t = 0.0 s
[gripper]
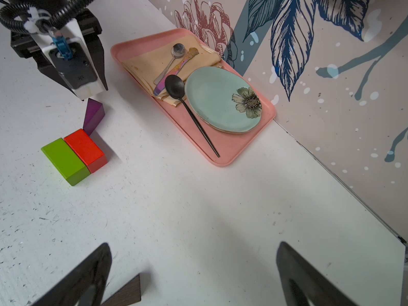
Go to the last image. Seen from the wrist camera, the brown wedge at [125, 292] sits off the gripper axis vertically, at 5.4in down.
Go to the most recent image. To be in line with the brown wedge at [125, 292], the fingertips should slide 3.2in left.
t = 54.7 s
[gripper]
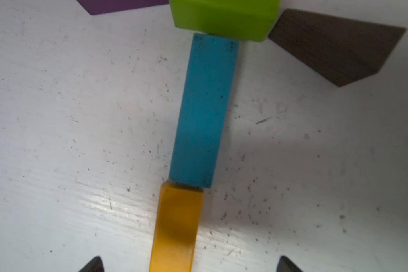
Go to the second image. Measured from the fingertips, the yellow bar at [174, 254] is 1.6in away.
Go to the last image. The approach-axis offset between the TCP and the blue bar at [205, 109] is 2.4in.
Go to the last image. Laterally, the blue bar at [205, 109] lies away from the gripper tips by 0.3in right.
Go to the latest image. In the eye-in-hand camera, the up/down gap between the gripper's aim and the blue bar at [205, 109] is 2.3in up.
